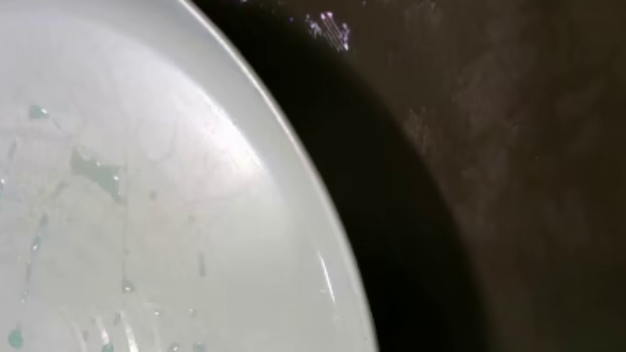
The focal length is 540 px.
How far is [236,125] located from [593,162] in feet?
0.20

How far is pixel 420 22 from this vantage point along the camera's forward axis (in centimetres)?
9.2

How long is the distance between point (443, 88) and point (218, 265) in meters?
0.05

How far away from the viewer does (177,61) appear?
10.5 cm

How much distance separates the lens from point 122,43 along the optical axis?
0.11 m

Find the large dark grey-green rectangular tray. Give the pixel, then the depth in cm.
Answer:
[551, 155], 8.4 cm

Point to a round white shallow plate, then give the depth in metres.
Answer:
(74, 239), 0.120 metres

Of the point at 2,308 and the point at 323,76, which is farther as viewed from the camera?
the point at 2,308

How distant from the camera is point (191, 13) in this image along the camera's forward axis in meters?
0.10

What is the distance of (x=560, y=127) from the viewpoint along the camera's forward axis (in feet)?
0.27

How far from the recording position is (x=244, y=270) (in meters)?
0.10

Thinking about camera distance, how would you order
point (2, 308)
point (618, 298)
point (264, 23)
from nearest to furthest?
point (618, 298), point (264, 23), point (2, 308)

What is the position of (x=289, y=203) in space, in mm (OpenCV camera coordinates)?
(-4, 5, 98)

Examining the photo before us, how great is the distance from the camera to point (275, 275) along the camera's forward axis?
0.10 metres

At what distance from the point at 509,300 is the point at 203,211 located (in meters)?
0.06

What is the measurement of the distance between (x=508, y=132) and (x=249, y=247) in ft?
0.17

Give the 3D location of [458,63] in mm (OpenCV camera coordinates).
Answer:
(25, -19, 90)

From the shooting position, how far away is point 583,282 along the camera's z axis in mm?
84
